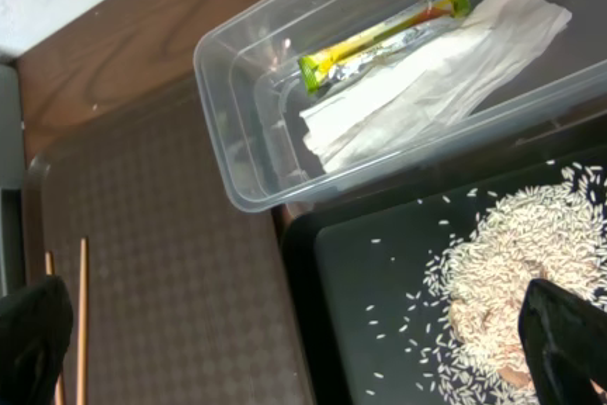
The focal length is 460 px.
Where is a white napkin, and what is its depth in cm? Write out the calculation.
Location: (423, 92)
Opposite edges: (320, 159), (541, 0)
Span in pixels = √((541 - 320)² + (159 - 0)²) = 272 px
True span ≈ 19.3 cm
Distance from the camera = focal length × true span / span in pixels = 460 × 19.3 / 272 = 32.6 cm
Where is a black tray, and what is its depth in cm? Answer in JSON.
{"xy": [344, 277], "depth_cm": 35.5}
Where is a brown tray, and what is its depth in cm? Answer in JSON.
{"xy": [191, 338], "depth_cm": 39.8}
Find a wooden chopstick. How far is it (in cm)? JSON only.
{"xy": [48, 253], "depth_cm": 48.9}
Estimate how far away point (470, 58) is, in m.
0.326
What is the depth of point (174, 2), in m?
0.479
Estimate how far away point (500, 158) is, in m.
0.320
